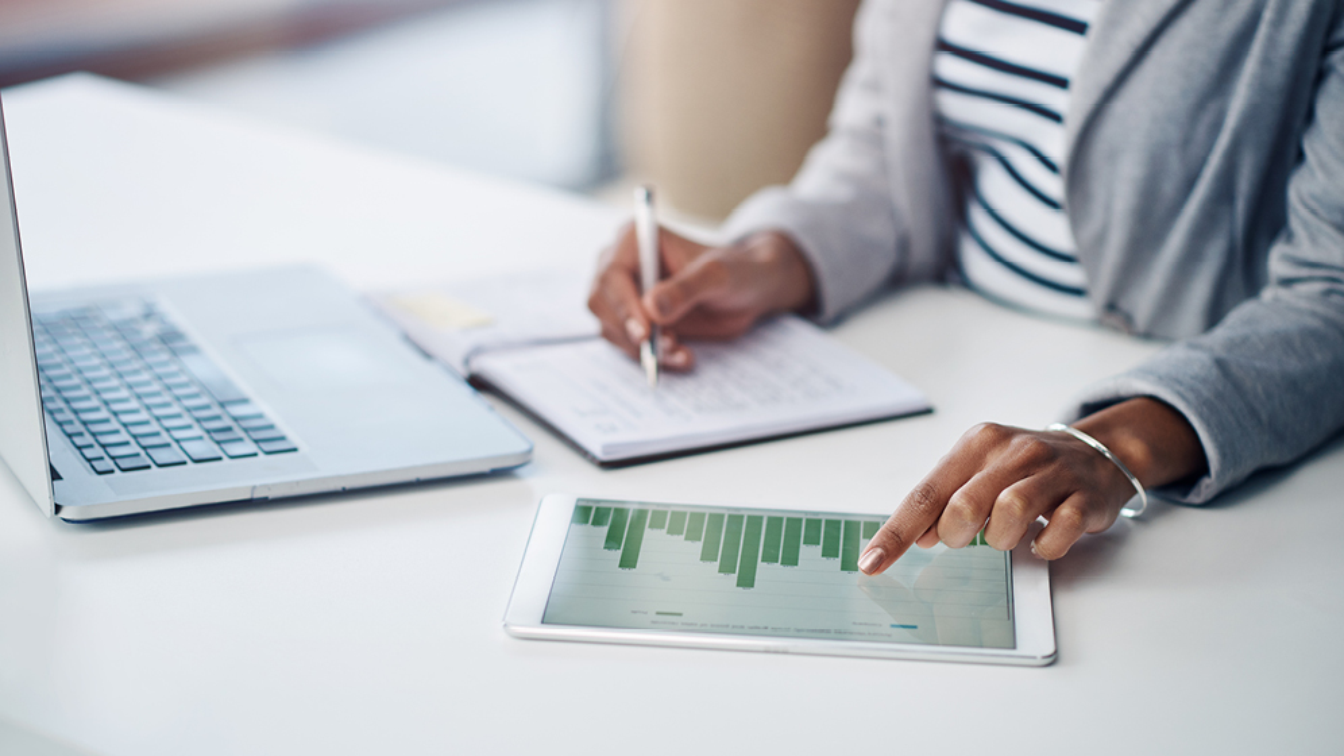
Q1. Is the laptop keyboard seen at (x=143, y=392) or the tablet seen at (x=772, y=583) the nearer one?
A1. The tablet

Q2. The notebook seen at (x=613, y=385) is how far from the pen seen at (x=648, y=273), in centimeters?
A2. 6.5 cm

